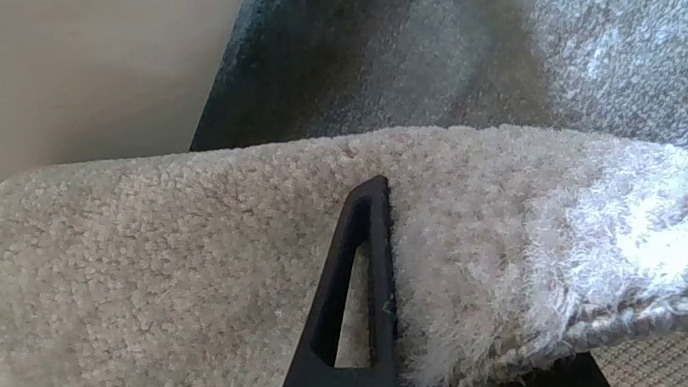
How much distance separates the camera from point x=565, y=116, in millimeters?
Looks like 265 millimeters.
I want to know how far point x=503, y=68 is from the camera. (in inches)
It's 10.9 inches away.
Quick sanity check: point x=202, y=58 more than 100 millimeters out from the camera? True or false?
True
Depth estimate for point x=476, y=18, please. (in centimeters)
28.5 centimeters from the camera.
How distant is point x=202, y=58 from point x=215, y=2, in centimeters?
I'd say 2.6 centimeters.
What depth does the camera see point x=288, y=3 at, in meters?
Its depth is about 0.401 meters.
